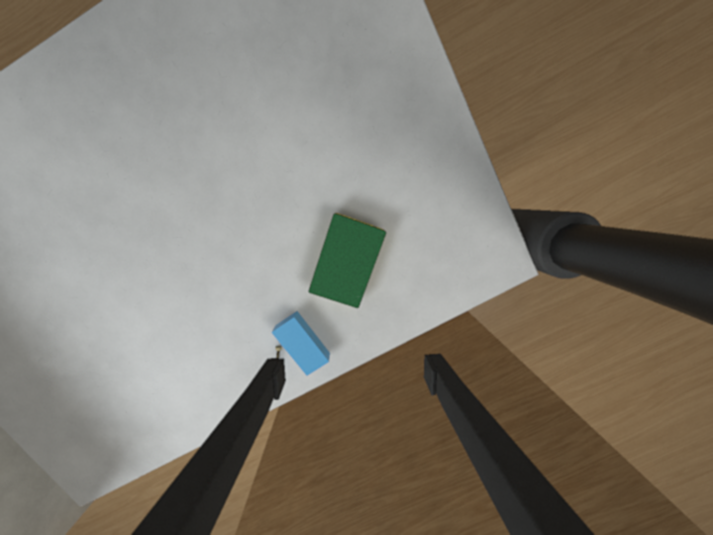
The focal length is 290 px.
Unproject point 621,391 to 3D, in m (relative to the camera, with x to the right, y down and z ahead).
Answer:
(1.295, 0.608, 1.435)

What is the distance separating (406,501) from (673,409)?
5.690ft

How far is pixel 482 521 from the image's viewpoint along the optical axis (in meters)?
0.501

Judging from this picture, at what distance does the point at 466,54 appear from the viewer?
1094 mm

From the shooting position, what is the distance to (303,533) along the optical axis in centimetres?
64.8

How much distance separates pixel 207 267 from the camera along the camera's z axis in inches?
15.78

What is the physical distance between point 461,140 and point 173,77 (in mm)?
357

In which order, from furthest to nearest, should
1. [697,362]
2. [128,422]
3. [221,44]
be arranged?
[697,362]
[128,422]
[221,44]

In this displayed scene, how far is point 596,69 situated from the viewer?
1.115 metres

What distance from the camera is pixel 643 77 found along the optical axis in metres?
1.125

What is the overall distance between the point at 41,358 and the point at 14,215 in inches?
8.04

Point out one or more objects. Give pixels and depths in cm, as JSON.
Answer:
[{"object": "sponge", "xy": [347, 261], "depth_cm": 37.7}, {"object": "block", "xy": [301, 343], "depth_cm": 40.2}]

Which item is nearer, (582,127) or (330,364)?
(330,364)

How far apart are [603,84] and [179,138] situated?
1496 mm

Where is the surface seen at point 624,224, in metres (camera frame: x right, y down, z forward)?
(1.141, -0.183, 1.250)

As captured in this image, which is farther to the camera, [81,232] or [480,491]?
[480,491]

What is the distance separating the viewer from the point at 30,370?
0.429 m

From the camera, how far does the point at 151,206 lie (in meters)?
0.381
